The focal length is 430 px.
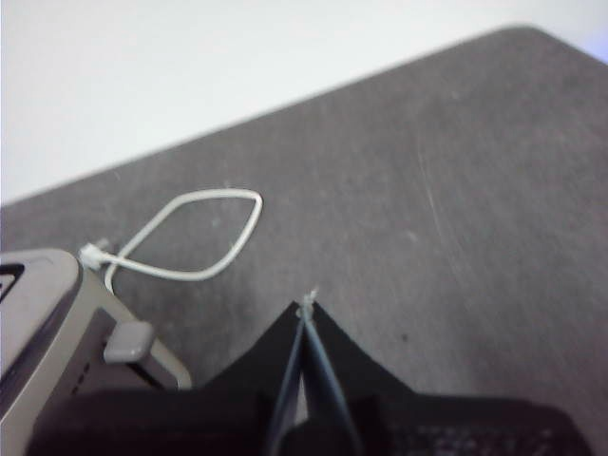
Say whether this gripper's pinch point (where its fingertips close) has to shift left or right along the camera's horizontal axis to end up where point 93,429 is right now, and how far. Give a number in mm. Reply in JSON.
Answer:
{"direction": "left", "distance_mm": 26}

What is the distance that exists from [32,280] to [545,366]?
365 millimetres

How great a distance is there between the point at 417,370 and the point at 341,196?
249 mm

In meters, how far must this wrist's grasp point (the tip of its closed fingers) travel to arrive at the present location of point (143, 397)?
0.080

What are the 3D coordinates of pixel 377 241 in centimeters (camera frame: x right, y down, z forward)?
(7.2, 1.6, 46.5)

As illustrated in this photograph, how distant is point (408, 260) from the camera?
0.434 meters

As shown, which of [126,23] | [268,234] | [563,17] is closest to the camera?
[268,234]

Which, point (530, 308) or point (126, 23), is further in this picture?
point (126, 23)

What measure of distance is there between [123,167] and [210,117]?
0.183 metres

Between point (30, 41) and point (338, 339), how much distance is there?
76.3 cm

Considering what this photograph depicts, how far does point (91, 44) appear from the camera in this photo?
0.664 metres

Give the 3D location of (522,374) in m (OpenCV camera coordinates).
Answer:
(0.158, 0.111, 0.324)

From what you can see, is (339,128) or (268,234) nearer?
(268,234)

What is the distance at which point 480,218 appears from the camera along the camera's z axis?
0.445 meters

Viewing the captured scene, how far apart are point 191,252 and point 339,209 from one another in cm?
19.7

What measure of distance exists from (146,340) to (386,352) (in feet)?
0.650

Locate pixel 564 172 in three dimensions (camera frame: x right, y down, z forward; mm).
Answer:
(267, -57, 455)

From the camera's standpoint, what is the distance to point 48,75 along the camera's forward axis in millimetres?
685

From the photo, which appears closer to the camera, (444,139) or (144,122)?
(444,139)

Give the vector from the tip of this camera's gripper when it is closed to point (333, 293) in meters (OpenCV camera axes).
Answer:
(0.023, 0.041, 0.298)

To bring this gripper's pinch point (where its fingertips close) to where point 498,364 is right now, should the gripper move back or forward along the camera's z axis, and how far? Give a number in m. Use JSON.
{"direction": "forward", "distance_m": 0.201}

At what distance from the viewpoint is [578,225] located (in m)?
0.403

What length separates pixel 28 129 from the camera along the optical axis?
2.423ft

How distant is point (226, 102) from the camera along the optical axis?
75.2 centimetres

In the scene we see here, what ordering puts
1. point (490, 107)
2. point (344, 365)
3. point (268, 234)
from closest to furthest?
point (344, 365) < point (268, 234) < point (490, 107)

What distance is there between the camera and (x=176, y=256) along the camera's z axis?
548 millimetres

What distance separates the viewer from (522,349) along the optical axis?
0.338 meters
